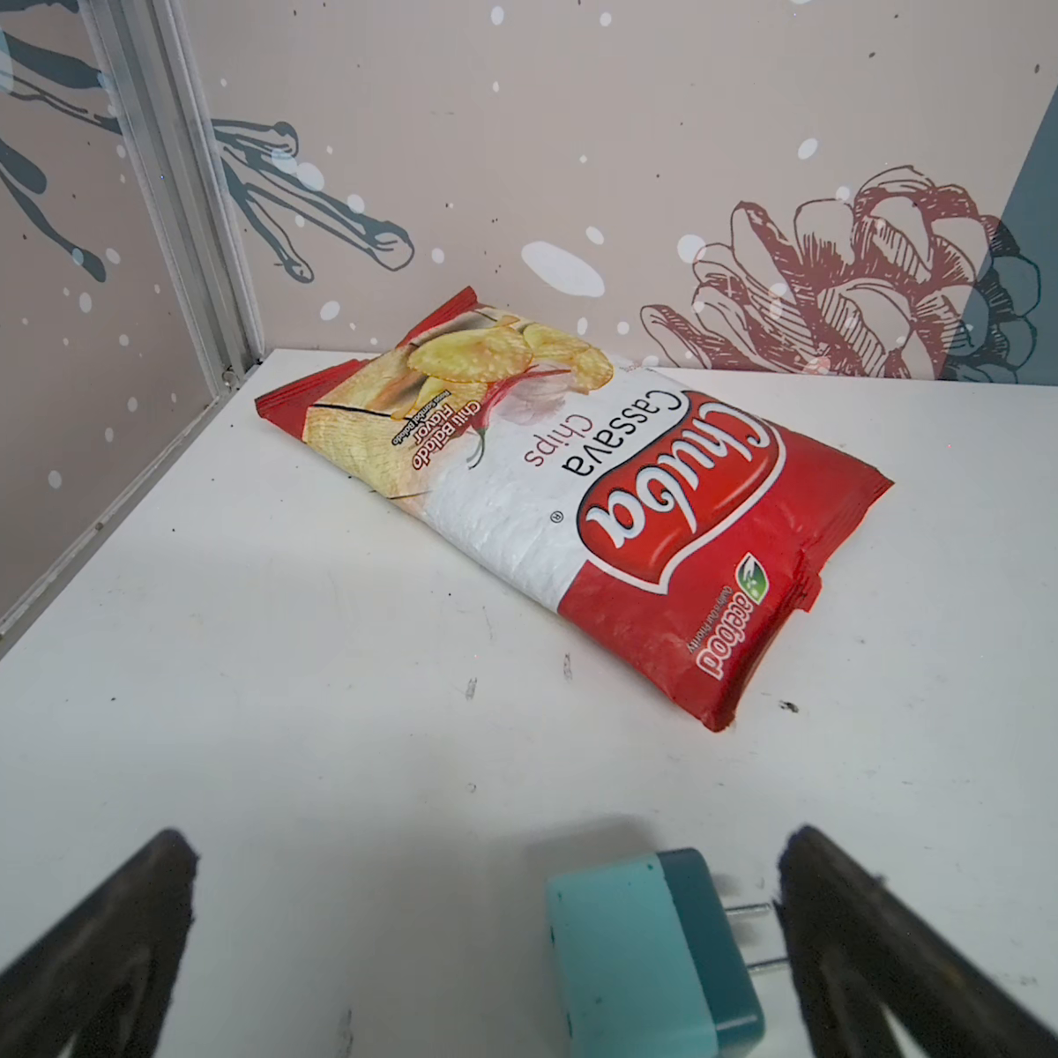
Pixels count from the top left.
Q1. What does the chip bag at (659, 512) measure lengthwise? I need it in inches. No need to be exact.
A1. 10

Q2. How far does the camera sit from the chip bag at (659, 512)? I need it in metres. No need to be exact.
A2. 0.25

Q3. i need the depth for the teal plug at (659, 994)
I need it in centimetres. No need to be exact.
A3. 14

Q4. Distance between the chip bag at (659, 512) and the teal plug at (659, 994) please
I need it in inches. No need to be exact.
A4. 6

